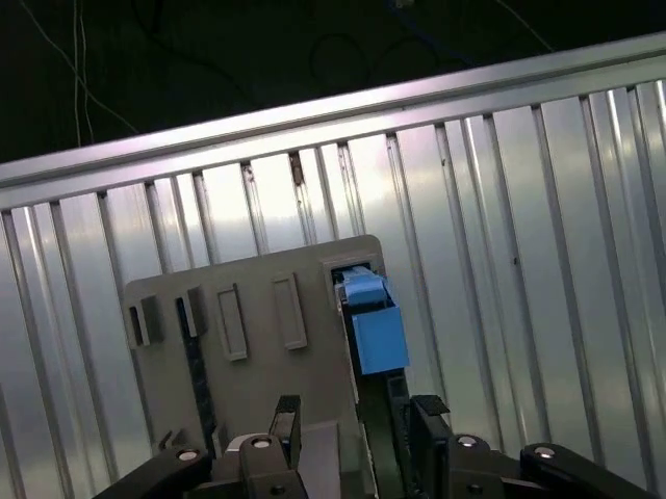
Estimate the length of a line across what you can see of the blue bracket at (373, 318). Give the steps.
Physical size ≈ 2.0 cm
Edge pixels: (353, 323), (400, 312)
Size in the image = √((400 - 353)² + (323 - 312)²) = 48 px
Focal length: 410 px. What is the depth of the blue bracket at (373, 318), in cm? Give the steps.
Depth = focal length · physical size / size in the image = 410 · 2.0 / 48 = 17.1 cm
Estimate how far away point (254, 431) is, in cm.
33.0
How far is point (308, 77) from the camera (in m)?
1.154
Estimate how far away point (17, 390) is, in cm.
33.7
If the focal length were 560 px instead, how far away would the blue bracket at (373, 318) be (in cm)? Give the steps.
Depth = focal length · physical size / size in the image = 560 · 2.0 / 48 = 23.3 cm
